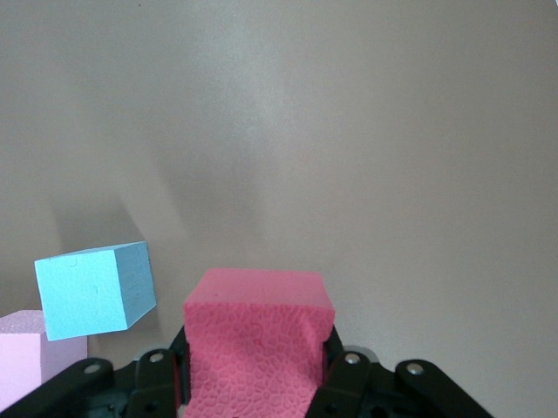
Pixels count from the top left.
> Depth estimate for pixel (230, 204), please.
30.3 cm.
> Compare pixel (23, 344) with pixel (404, 176): which one is closer to the camera?
Pixel (23, 344).
> At what distance from the camera does pixel (253, 89) appear?
29.9 cm.
> Please report the distance between the lens and pixel (103, 116).
29.8 cm.
> What distance separates pixel (275, 221) from the camera?
30.4 cm.
